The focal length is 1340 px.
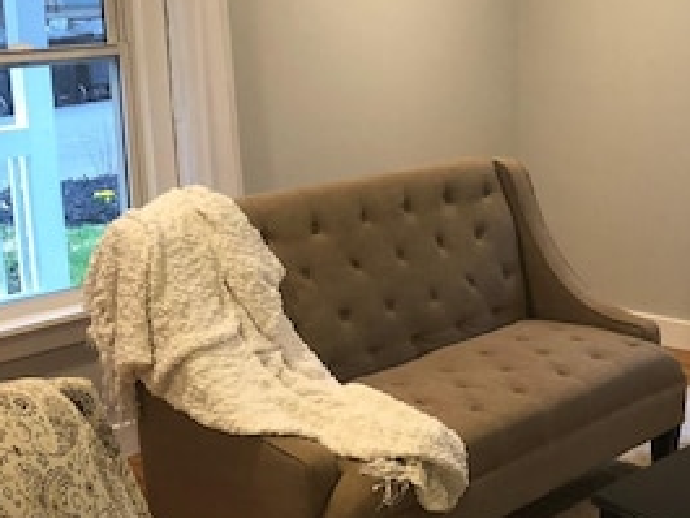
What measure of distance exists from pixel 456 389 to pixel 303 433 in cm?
62

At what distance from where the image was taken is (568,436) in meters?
3.50

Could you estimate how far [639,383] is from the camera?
3739mm

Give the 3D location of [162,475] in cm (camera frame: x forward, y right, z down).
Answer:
(331, -44, 53)

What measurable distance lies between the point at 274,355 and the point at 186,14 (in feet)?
5.02

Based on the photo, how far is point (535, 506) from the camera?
12.6 feet

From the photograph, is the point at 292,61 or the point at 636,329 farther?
the point at 292,61

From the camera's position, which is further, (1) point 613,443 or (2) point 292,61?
(2) point 292,61

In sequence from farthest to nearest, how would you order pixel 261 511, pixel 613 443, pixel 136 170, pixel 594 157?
pixel 594 157
pixel 136 170
pixel 613 443
pixel 261 511

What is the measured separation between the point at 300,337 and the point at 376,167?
1779mm

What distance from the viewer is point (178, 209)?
333 cm

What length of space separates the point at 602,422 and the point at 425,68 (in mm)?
2153

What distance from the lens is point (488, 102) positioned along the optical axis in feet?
18.6

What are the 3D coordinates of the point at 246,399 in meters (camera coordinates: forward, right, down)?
(3.11, -0.22, 0.32)

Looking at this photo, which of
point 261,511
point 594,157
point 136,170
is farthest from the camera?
point 594,157

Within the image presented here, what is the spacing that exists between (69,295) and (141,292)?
132cm

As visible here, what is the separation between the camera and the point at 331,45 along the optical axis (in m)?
5.00

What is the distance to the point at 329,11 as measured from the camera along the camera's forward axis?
498cm

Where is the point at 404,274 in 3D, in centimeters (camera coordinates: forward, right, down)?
(388, 17, 5)

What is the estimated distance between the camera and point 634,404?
372 centimetres

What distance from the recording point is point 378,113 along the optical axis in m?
5.22

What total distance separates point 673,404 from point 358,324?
979 millimetres

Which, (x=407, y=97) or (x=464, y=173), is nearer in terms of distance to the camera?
(x=464, y=173)
